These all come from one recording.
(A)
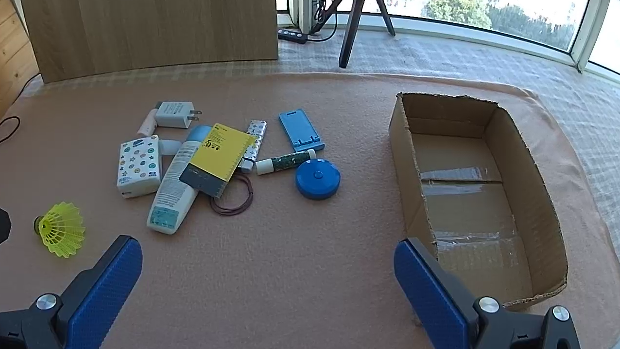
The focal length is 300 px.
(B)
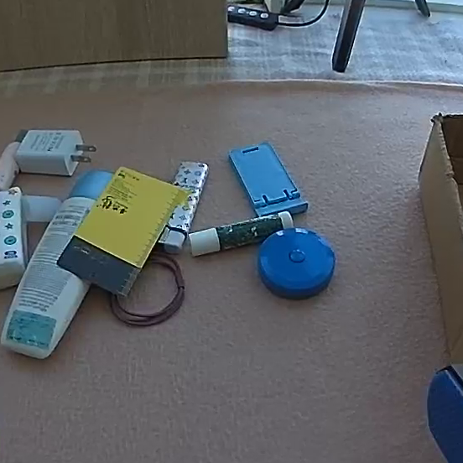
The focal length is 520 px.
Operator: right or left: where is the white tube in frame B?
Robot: Left
